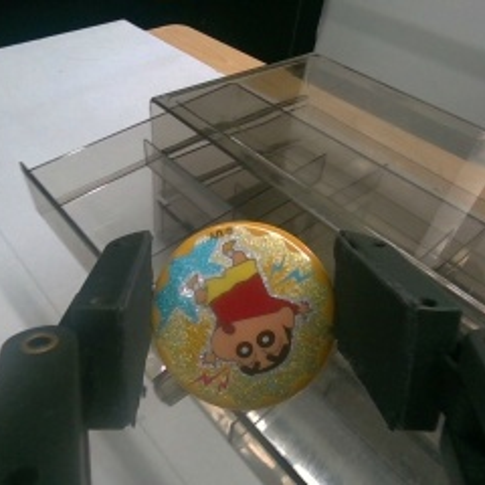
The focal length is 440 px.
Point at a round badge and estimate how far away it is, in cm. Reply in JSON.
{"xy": [243, 306], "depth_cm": 8.6}
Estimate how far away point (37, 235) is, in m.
0.304
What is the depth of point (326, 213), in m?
0.172
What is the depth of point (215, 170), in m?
0.208
